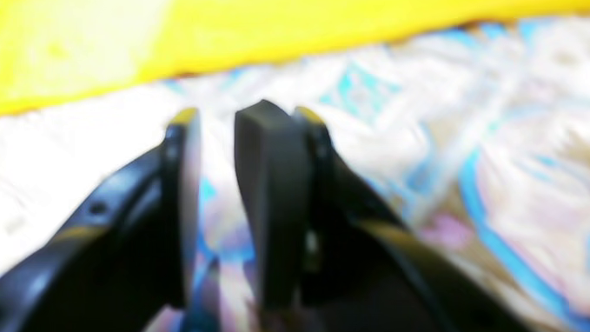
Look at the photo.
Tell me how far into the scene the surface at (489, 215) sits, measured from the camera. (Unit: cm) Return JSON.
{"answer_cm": 13.9}

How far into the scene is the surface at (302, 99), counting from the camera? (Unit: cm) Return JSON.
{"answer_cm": 18.1}

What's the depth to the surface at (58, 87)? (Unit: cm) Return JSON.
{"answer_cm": 20.6}

